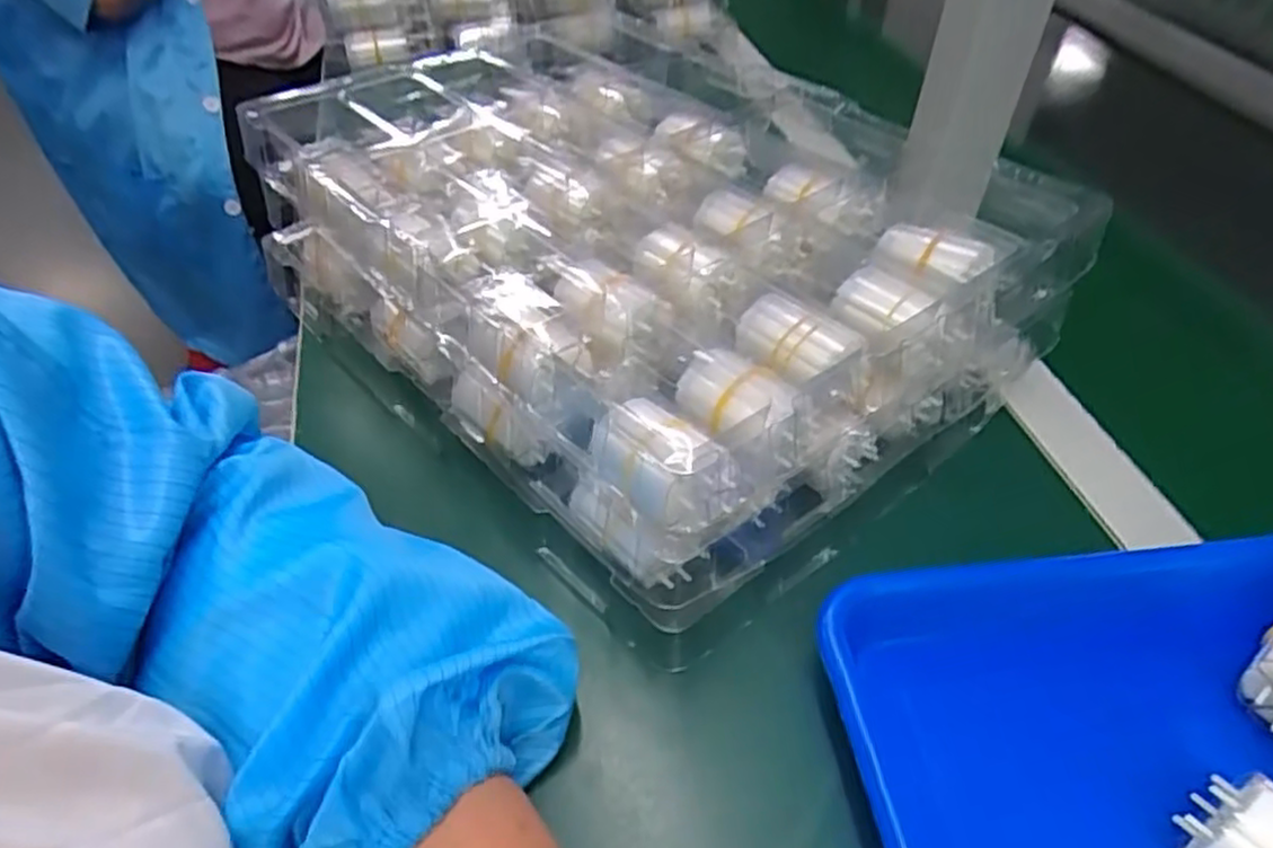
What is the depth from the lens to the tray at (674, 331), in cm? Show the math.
Edges: (242, 106), (758, 572)
Actual size across the view ≈ 41.5 cm
Apparent size = sqrt((758 - 242)^2 + (572 - 106)^2) = 695 px
Focal length ≈ 780 px
Distance = focal length * actual size / apparent size = 780 * 41.5 / 695 = 46.6 cm
